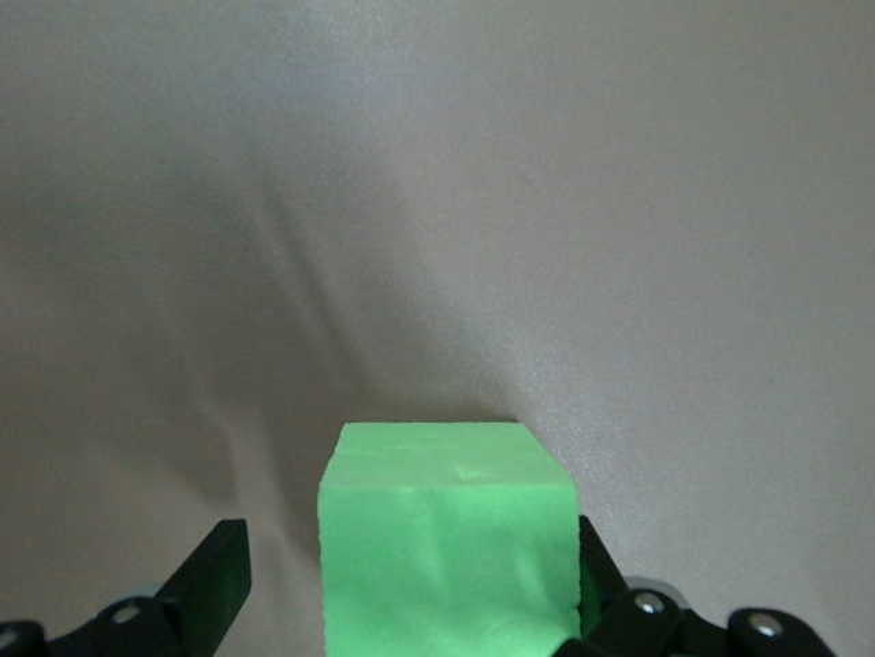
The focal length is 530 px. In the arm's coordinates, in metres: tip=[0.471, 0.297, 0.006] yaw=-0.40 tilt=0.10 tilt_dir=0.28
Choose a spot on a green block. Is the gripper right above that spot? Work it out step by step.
Green block: at (447, 520)
Spot straight below the gripper: (405, 523)
Gap right in the picture ≈ 0.008 m
Gap up in the picture ≈ 0.019 m
Picture right, in the arm's axes = (cos(yaw), sin(yaw)) = (cos(-0.40), sin(-0.40)) = (0.921, -0.389)
Picture up, in the arm's axes = (-sin(yaw), cos(yaw)) = (0.389, 0.921)
Move = gap right · picture right + gap up · picture up = 0.008 · (0.921, -0.389) + 0.019 · (0.389, 0.921) = (0.015, 0.014) m
Target = tip + move = (0.471, 0.297) + (0.015, 0.014) = (0.486, 0.311) m
Length of the move = √(0.015² + 0.014²) = 0.021 m
Lined up (within 0.02 m)? 0.021 ≥ 0.02, so no
